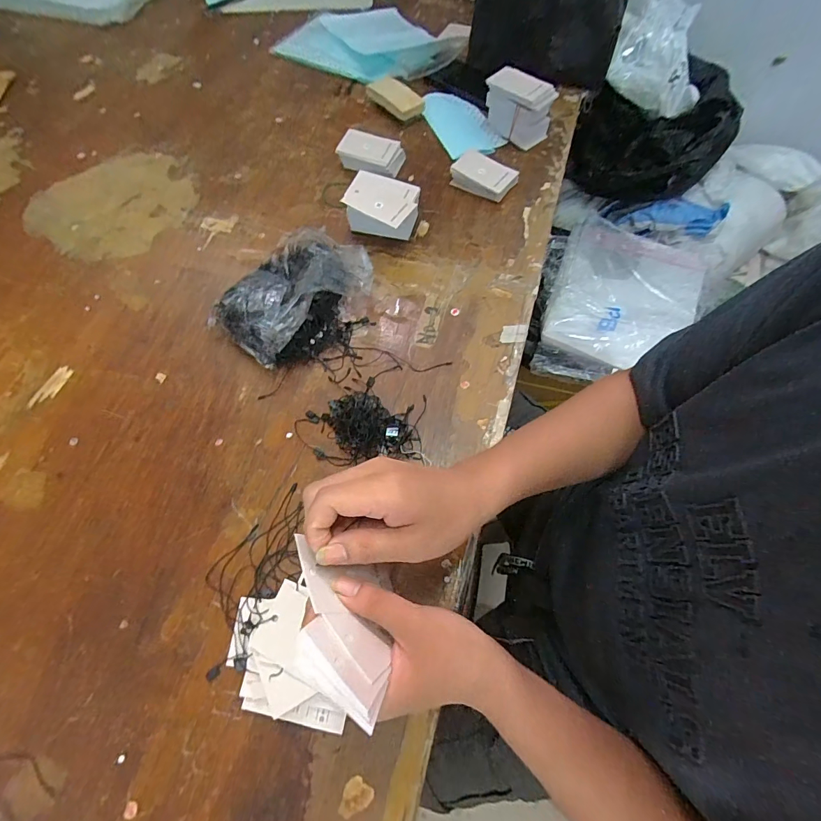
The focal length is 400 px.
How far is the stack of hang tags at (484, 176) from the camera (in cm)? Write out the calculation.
Edges: (453, 162), (509, 190)
Real size ≈ 9.0 cm
Size in pixels = √((509 - 453)² + (190 - 162)²) = 63 px
Distance from the camera = focal length · real size / size in pixels = 400 · 9.0 / 63 = 57.1 cm
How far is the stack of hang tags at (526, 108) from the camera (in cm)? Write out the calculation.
Edges: (522, 71), (522, 150)
Real size ≈ 11.9 cm
Size in pixels = 150 - 71 = 79 px
Distance from the camera = focal length · real size / size in pixels = 400 · 11.9 / 79 = 60.3 cm
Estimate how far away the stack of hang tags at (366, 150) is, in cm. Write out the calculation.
Edges: (337, 145), (403, 163)
Real size ≈ 10.2 cm
Size in pixels = √((403 - 337)² + (163 - 145)²) = 68 px
Distance from the camera = focal length · real size / size in pixels = 400 · 10.2 / 68 = 60.0 cm
